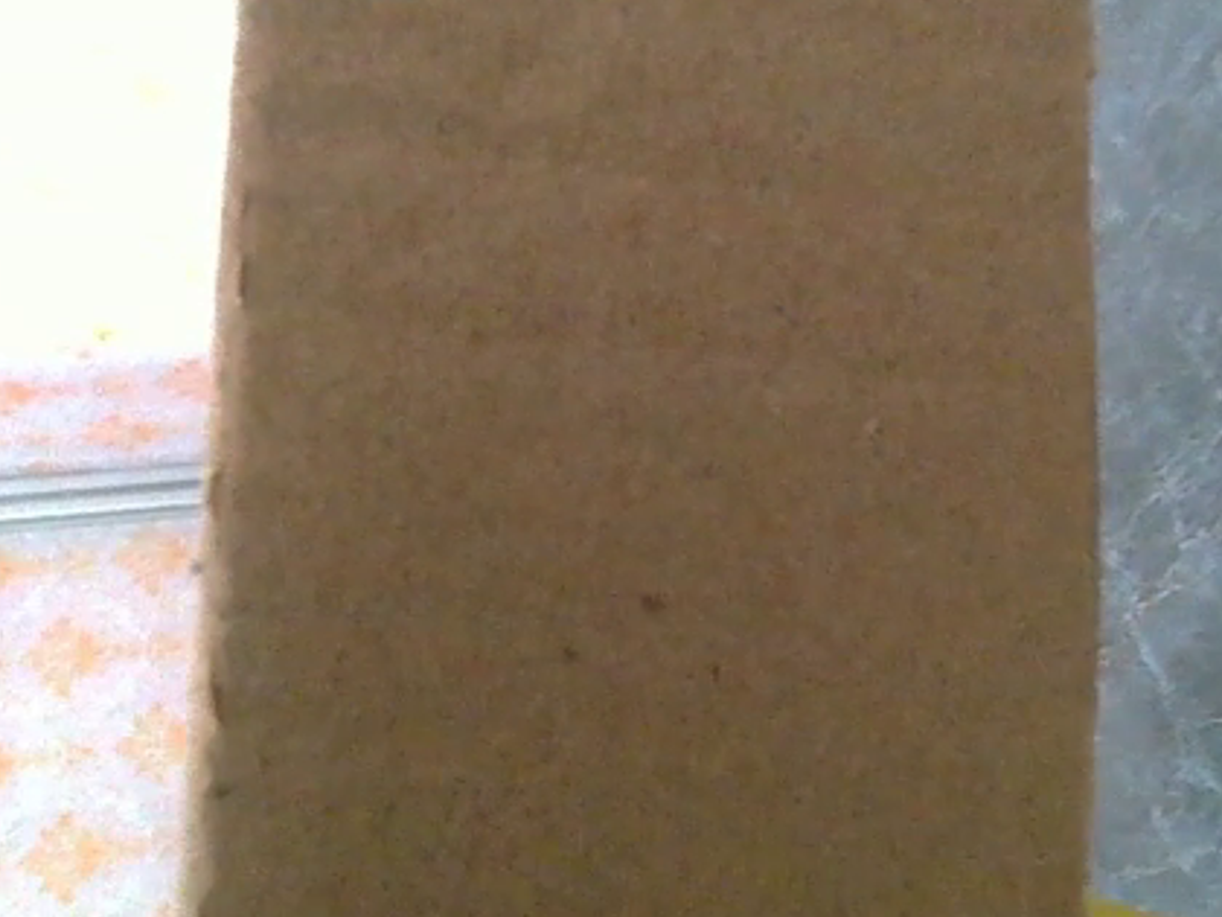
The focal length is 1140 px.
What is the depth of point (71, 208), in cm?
57.0
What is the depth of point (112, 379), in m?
0.737
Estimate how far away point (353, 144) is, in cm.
5.1
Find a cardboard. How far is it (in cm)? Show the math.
Location: (656, 548)
Opposite edges: (210, 491), (1092, 491)
Size in the image = 1092 - 210 = 882 px
Physical size ≈ 4.1 cm
Distance from the camera = focal length · physical size / size in the image = 1140 · 4.1 / 882 = 5.3 cm
